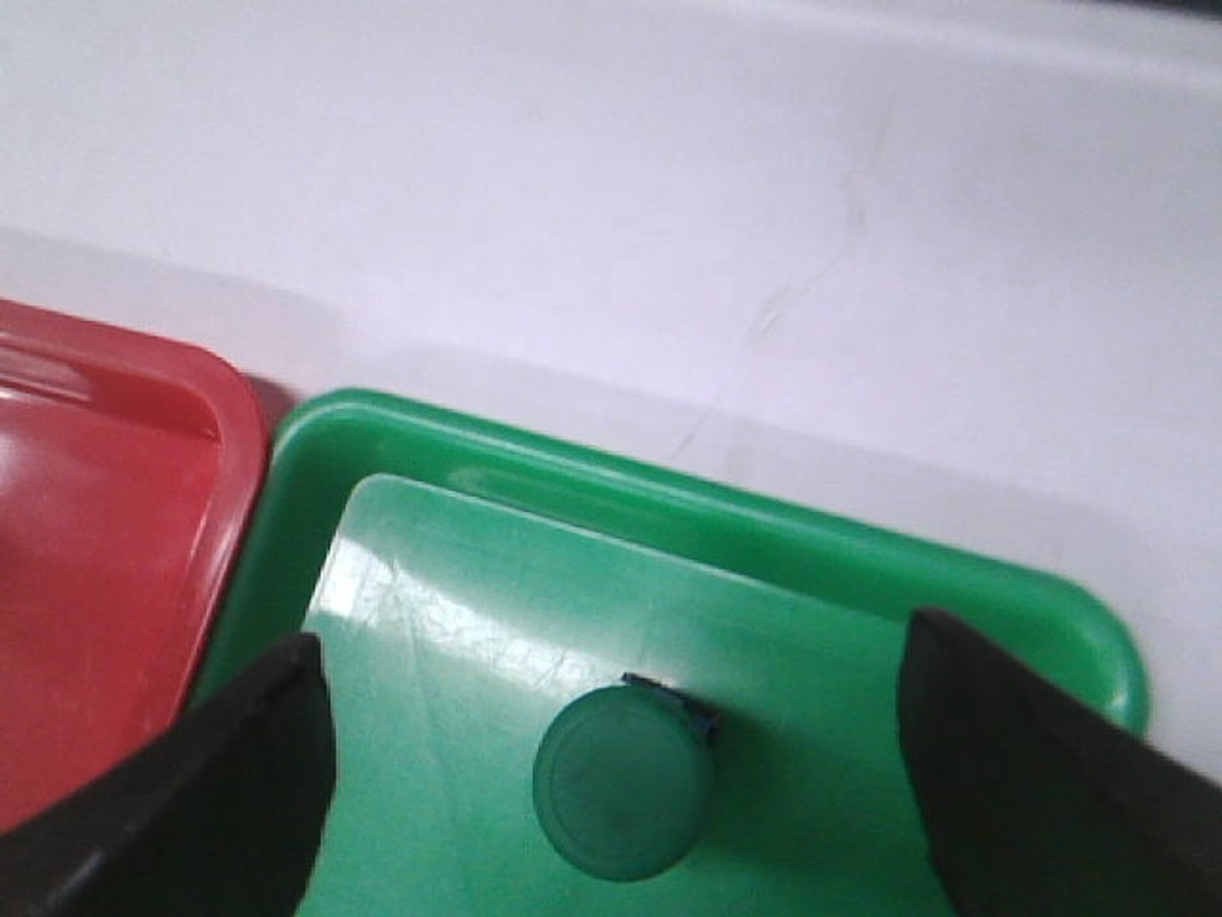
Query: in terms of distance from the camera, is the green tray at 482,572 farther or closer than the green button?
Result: Farther
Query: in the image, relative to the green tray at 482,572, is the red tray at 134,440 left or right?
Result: Left
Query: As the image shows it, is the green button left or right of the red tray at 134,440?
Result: Right
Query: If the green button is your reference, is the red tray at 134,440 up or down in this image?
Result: Up
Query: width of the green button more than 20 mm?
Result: Yes
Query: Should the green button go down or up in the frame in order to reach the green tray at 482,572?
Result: Up
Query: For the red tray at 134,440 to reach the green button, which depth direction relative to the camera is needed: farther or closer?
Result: Closer
